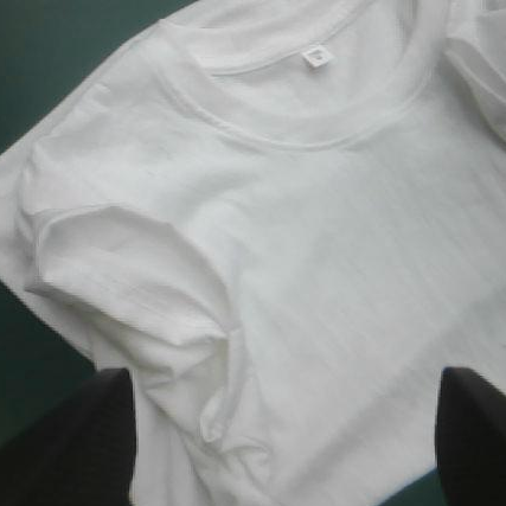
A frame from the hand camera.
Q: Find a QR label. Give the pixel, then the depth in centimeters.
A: Not found.
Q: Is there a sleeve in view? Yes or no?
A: Yes.
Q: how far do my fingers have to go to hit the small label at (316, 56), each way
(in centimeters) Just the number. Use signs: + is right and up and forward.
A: (2, 6, 28)
